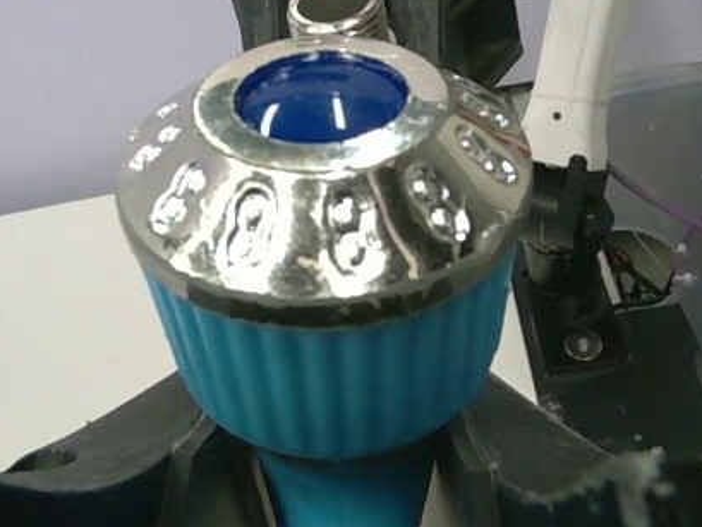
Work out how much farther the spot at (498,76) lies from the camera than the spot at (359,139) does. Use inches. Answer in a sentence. I'd say 6 inches.
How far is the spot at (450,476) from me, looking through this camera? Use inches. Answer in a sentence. The depth is 3 inches.
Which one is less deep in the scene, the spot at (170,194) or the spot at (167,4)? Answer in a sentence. The closer one is the spot at (170,194).
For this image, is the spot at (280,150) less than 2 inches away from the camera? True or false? False
